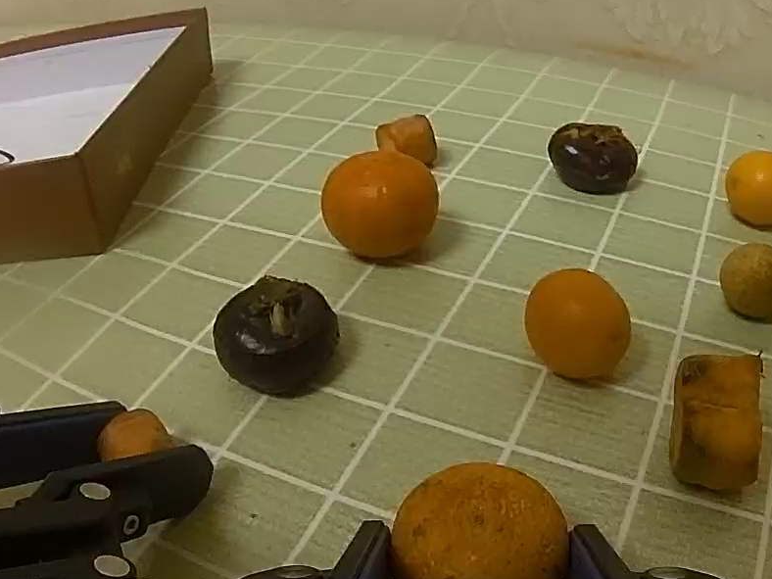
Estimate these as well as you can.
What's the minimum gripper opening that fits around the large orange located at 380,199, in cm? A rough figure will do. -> about 4 centimetres
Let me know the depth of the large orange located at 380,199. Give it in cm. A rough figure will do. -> about 25 centimetres
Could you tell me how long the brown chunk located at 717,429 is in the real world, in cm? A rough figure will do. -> about 4 centimetres
